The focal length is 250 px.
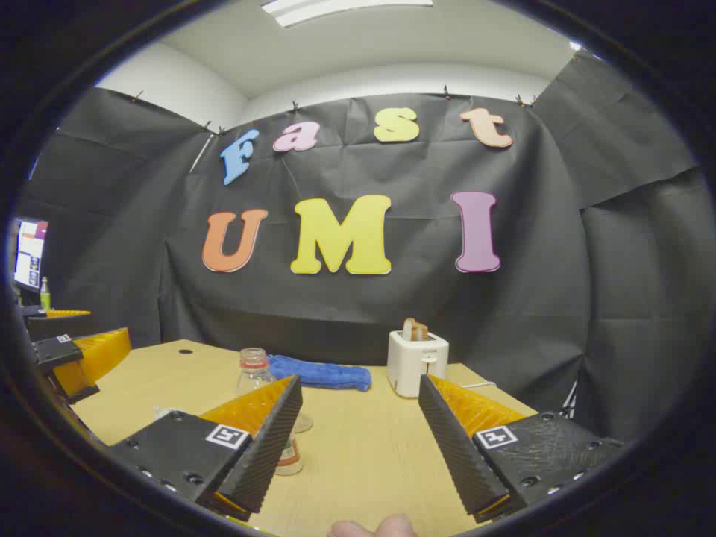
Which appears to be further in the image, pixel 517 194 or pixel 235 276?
pixel 235 276

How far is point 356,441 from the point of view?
0.32 m

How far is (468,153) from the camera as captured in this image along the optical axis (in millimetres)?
754

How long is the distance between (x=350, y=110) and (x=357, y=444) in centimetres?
139.4

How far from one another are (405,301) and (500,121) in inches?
40.02

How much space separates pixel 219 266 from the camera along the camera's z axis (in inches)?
35.65

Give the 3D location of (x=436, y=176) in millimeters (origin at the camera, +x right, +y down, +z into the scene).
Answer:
(285, -384, 781)

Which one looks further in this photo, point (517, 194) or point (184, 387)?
point (517, 194)

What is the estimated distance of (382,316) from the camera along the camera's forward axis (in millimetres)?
743

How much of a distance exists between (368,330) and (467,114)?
3.726ft

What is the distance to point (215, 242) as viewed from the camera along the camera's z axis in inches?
37.05

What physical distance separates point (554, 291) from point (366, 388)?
68.2 centimetres

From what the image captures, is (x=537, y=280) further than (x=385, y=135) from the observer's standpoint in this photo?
No

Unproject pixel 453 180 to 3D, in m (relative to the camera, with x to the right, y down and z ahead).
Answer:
(0.342, -0.360, 0.758)

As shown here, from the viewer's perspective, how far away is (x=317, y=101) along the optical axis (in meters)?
1.10

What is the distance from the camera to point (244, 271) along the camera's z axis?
0.88 m

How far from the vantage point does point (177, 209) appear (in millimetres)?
1050
